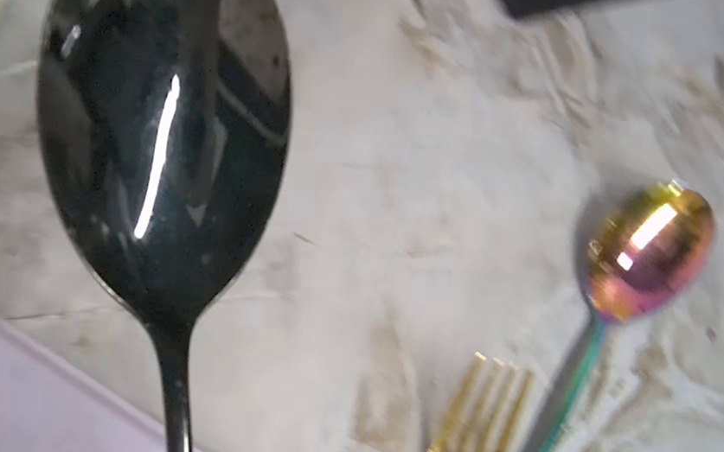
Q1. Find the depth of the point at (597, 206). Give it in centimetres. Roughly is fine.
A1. 30

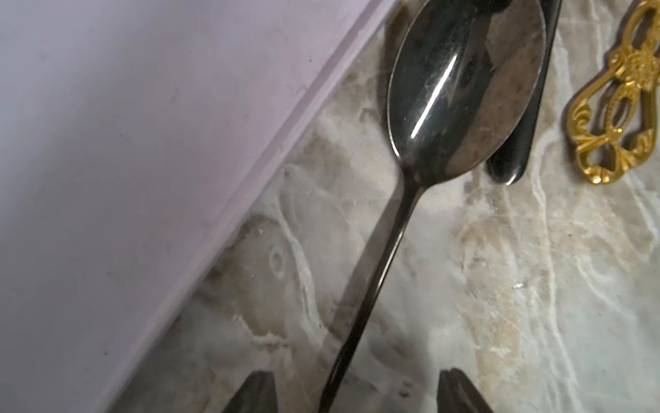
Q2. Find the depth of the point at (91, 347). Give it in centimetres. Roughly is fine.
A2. 11

